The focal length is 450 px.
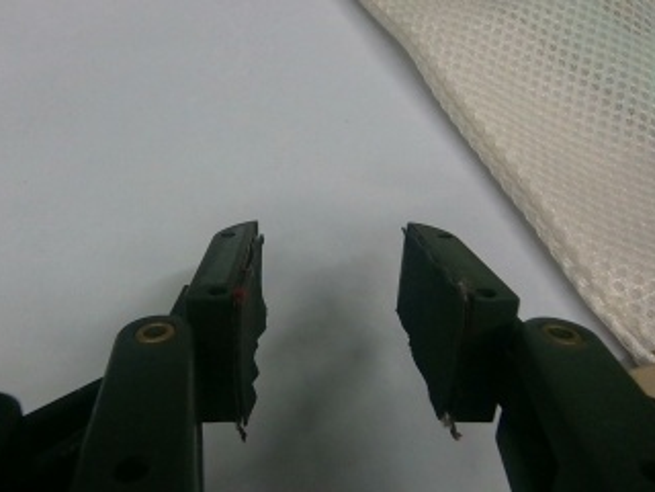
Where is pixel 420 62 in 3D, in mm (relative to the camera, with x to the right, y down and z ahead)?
(35, -69, 171)

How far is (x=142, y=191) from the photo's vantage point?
5.52 inches

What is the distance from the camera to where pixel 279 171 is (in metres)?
0.149

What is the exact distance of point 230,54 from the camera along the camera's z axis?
0.571 ft

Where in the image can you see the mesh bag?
[594,132]

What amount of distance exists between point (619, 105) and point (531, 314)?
9.3cm

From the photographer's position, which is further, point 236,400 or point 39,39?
point 39,39

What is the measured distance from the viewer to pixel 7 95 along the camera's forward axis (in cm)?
15.6

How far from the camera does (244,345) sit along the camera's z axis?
7.8 cm

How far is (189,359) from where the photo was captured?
2.46 inches

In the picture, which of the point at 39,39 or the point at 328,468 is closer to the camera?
the point at 328,468

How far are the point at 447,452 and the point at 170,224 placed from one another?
10.0cm

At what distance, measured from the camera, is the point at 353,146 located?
15.6 cm

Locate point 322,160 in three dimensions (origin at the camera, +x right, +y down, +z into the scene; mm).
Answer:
(-2, -29, 152)

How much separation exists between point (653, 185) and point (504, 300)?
117 mm

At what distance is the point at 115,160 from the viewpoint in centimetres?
14.5

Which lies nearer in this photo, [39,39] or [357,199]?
[357,199]

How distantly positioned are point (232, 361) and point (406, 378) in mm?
61
